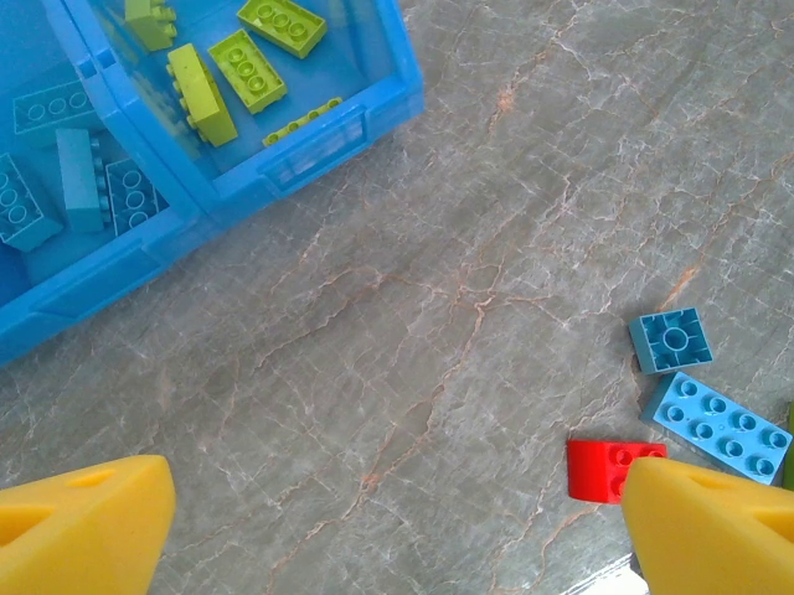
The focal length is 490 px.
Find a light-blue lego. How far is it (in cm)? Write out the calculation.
Position in the image: (737, 439)
Endpoints: (704, 452), (733, 401)
Apparent span = √((733 - 704)² + (452 - 401)²) = 59 px
Actual span ≈ 3.2 cm
Depth = focal length × actual span / apparent span = 490 × 3.2 / 59 = 26.6 cm
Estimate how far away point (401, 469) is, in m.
0.29
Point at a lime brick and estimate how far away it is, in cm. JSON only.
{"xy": [285, 24], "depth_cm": 36.3}
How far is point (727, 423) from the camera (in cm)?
26.0
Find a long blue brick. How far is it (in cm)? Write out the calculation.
Position in the image: (87, 203)
Endpoints: (75, 129), (91, 232)
Apparent span = √((91 - 75)² + (232 - 129)²) = 104 px
Actual span ≈ 7.2 cm
Depth = focal length × actual span / apparent span = 490 × 7.2 / 104 = 33.9 cm
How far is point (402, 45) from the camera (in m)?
0.28
